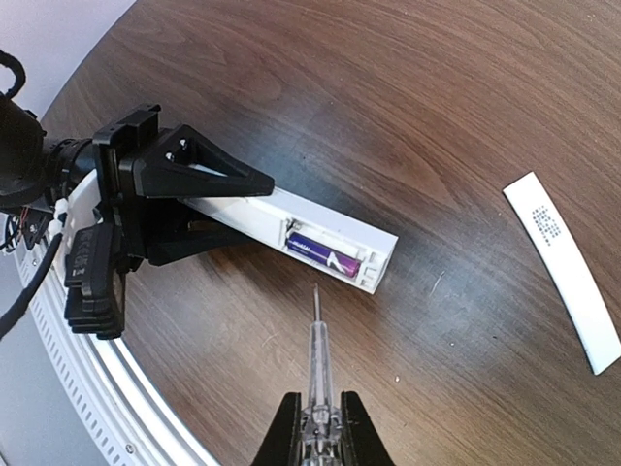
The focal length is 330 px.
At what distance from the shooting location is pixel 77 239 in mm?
128

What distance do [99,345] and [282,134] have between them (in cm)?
27.2

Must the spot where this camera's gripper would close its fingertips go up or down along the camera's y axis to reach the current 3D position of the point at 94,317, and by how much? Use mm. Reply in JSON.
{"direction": "up", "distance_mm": 19}

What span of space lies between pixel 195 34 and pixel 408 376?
420 mm

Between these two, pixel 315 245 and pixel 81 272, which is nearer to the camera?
pixel 81 272

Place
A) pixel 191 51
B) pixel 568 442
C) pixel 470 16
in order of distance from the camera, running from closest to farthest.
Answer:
pixel 568 442 → pixel 470 16 → pixel 191 51

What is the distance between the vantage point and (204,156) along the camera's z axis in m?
0.199

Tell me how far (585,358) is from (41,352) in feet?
1.810

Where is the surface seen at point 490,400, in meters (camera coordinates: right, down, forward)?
(0.115, 0.111, 0.176)

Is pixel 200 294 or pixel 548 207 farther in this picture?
pixel 200 294

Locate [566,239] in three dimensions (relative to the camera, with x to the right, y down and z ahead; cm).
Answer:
(17.1, 0.6, 18.0)

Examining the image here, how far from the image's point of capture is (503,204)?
20.3cm

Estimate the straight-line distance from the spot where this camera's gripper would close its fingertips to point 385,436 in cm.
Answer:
13.5

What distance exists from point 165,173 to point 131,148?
31 millimetres

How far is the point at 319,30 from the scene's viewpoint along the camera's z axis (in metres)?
0.283

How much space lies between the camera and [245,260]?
0.245 m

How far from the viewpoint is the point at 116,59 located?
0.383 m

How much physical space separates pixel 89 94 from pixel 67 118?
5.6cm

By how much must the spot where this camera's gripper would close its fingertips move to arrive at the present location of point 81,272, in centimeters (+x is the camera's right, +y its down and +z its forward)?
(-10.0, -3.7, 2.2)

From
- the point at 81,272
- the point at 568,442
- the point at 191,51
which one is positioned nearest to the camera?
the point at 81,272

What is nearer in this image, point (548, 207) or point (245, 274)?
point (548, 207)

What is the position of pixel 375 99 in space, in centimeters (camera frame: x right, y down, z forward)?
(4.8, -10.6, 24.8)

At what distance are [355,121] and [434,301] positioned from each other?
0.147 metres

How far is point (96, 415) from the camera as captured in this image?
0.251 meters

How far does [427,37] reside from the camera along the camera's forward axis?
0.250m

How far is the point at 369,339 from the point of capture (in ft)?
0.683

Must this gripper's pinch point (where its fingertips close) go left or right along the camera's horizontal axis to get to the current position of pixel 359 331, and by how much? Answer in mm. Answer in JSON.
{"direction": "right", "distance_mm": 28}
